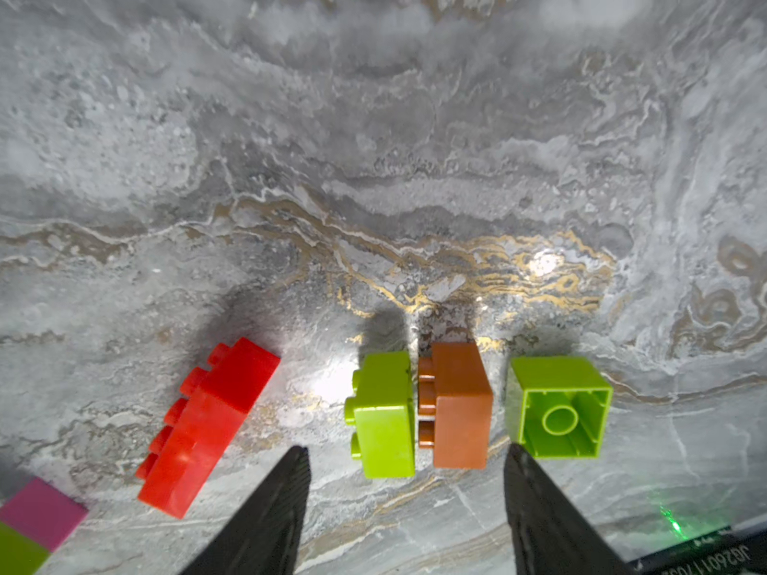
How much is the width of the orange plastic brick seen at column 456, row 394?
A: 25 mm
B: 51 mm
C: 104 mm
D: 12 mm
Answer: A
